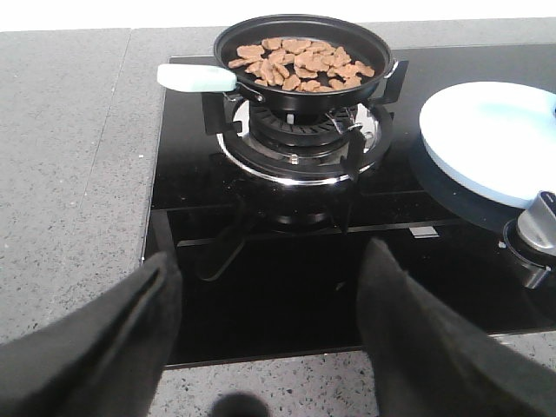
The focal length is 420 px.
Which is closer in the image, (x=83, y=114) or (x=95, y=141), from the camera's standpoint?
(x=95, y=141)

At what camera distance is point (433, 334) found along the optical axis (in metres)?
0.08

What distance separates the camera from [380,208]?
1.236 feet

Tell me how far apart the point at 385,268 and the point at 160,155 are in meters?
0.35

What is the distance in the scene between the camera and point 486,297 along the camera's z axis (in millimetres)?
313

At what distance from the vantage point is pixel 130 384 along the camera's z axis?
0.279 feet

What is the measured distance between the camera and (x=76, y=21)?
625mm

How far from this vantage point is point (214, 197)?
15.03 inches

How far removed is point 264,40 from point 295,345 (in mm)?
314

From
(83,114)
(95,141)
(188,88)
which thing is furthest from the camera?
(83,114)

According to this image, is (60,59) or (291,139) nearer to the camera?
(291,139)

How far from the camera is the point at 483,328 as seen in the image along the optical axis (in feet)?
0.97

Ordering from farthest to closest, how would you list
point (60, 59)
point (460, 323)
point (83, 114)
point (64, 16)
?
point (64, 16) > point (60, 59) > point (83, 114) > point (460, 323)

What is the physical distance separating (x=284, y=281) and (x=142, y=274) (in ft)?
0.76

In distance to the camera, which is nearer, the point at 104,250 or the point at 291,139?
the point at 104,250

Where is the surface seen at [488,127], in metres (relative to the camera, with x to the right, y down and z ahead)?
(0.225, -0.067, 0.460)

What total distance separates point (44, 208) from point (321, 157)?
25.1cm

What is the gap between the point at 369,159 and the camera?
409mm

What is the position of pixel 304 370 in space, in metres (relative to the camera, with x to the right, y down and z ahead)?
(0.017, 0.117, 0.276)

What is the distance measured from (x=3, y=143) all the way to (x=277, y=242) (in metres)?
0.31

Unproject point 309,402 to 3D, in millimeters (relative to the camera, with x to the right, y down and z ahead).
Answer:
(19, 130, 262)

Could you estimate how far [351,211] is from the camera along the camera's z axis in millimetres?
372

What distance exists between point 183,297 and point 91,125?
0.823ft
